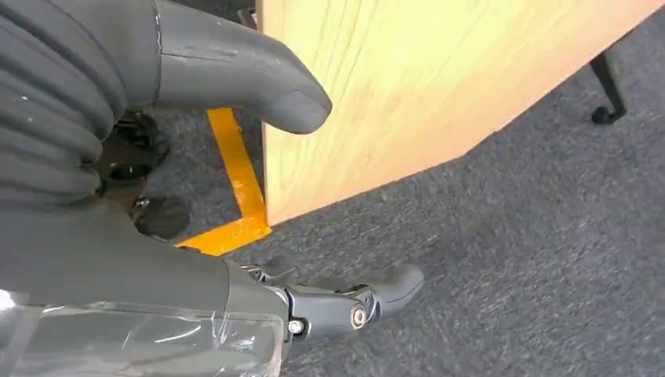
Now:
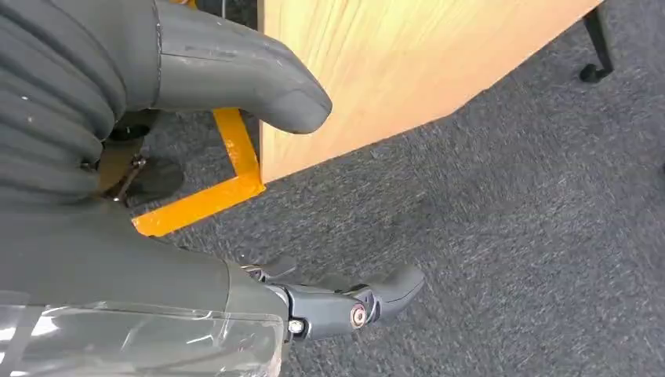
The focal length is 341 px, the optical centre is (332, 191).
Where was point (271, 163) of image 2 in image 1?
[277, 203]
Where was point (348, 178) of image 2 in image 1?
[357, 221]
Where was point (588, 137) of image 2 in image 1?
[606, 179]
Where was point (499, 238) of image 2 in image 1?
[518, 286]
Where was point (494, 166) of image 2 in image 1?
[508, 209]
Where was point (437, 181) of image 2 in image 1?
[449, 224]
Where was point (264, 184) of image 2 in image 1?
[270, 227]
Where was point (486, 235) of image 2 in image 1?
[504, 282]
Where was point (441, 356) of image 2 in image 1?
out of view
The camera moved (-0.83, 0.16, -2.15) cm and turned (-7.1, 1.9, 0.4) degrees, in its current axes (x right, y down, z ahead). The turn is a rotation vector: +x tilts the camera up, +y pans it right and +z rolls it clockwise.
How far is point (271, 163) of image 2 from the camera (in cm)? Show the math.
In image 1: (277, 203)
Lens distortion: small
With the camera's turn undone = (277, 203) rotated by (7.1, -1.9, -0.4) degrees = (265, 161)
Parallax in x = 265 - 271 = -6 px, too small to triangulate
Depth: about 69.8 cm
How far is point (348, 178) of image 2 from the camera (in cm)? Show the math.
In image 1: (357, 221)
Lens distortion: small
With the camera's turn undone = (357, 221) rotated by (7.1, -1.9, -0.4) degrees = (346, 179)
Parallax in x = 346 - 348 = -2 px, too small to triangulate
Depth: about 87.3 cm
